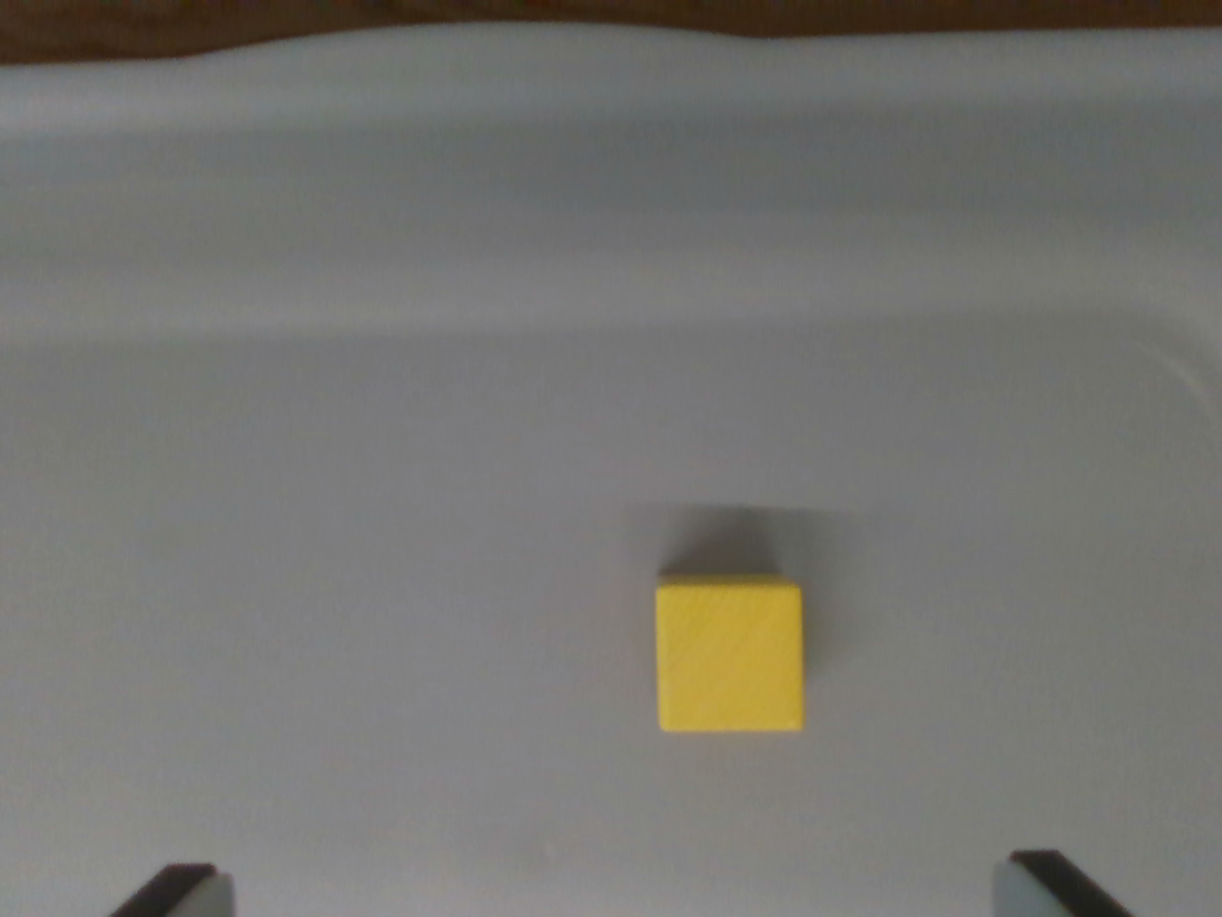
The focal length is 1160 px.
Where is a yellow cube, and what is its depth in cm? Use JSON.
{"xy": [728, 629], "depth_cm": 35.0}
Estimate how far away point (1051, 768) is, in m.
0.392
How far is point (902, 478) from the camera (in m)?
0.395
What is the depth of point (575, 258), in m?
0.395
